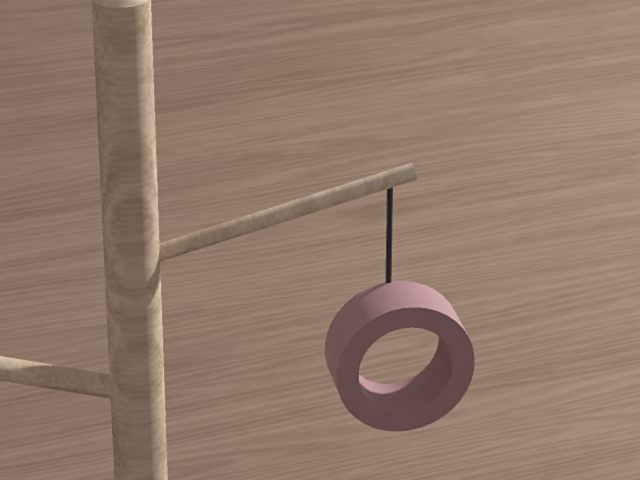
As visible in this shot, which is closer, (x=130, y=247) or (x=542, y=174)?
(x=130, y=247)

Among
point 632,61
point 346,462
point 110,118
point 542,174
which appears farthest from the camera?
point 632,61

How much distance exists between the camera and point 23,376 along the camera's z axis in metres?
0.75

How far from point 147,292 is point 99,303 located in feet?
1.83

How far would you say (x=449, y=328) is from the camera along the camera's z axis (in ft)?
2.46

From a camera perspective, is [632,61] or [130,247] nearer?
[130,247]

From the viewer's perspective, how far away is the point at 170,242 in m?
0.74

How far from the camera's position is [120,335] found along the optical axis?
0.74 metres

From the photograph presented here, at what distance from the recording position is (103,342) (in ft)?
4.10

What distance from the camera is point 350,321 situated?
0.75 m

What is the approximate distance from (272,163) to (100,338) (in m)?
0.25

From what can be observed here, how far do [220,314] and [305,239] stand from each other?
105 millimetres

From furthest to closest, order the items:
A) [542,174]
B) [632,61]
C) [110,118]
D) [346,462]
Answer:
[632,61]
[542,174]
[346,462]
[110,118]

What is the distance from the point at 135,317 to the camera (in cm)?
73.8

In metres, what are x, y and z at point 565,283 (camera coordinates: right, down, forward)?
(0.141, 0.025, 1.311)

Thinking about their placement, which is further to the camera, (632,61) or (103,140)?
(632,61)

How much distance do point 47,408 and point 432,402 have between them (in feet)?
1.52

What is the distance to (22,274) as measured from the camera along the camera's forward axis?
132.1 centimetres

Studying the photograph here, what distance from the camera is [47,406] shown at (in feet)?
3.90

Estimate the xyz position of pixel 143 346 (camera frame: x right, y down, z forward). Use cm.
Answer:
(-5.8, 3.5, 74.4)

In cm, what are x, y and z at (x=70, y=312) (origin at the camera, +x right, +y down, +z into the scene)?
(-14.0, 4.1, 128.0)

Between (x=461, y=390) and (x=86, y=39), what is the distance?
0.94m
